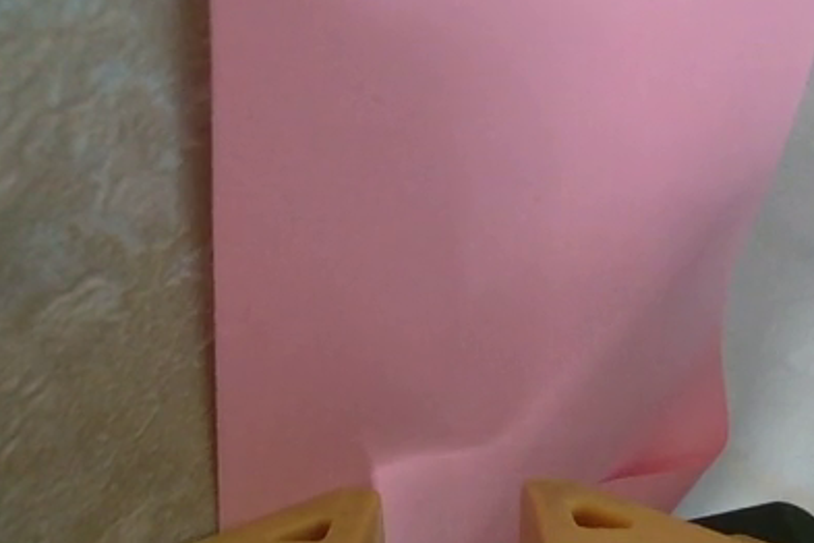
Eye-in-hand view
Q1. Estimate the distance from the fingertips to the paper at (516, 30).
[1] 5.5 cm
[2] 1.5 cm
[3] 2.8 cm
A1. [1] 5.5 cm

